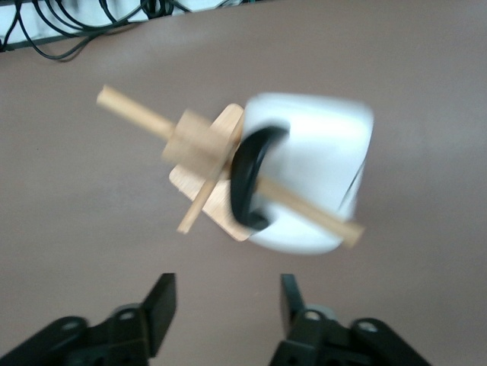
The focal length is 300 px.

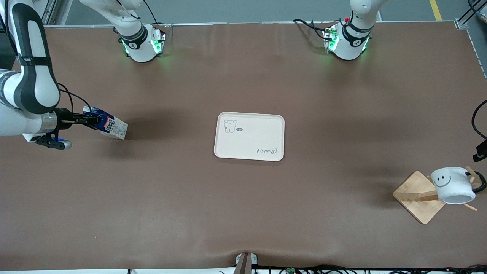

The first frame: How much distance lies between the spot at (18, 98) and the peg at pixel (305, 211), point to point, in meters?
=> around 0.548m
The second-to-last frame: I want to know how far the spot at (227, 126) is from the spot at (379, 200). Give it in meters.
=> around 0.270m
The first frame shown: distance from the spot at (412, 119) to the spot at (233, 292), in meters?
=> around 0.401m
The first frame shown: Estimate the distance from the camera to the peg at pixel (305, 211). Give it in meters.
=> around 0.156m
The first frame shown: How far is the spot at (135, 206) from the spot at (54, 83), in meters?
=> around 0.245m
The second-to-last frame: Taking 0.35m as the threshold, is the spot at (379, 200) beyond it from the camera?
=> yes
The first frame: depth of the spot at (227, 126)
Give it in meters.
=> around 0.465m
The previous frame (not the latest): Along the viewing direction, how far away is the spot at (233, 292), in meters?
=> around 0.480m
